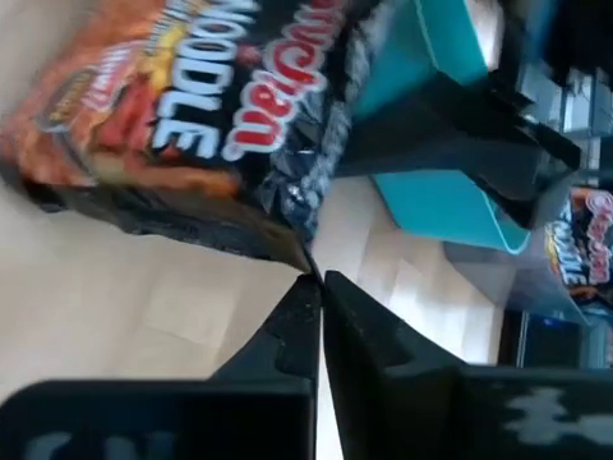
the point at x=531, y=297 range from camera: 40.4 cm
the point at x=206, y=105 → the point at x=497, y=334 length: 46.4 cm
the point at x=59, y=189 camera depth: 11.9 cm
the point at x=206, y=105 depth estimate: 10.7 cm
